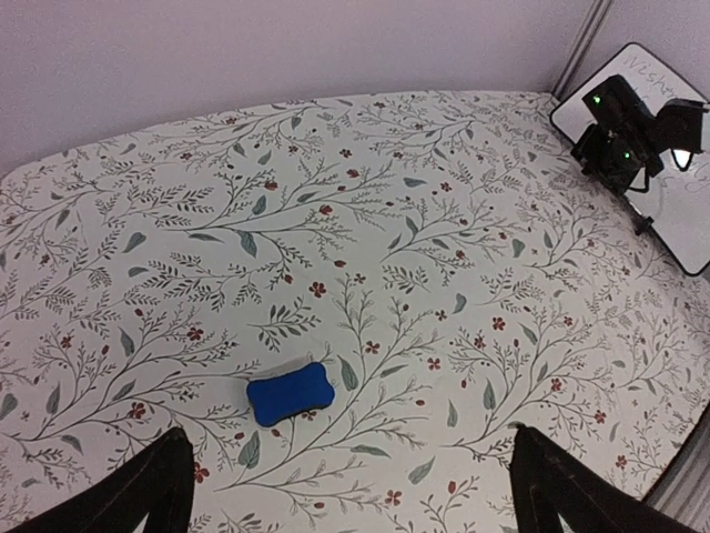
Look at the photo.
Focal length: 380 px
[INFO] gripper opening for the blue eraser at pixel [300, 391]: 0.03 m
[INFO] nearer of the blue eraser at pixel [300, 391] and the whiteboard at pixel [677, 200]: The blue eraser
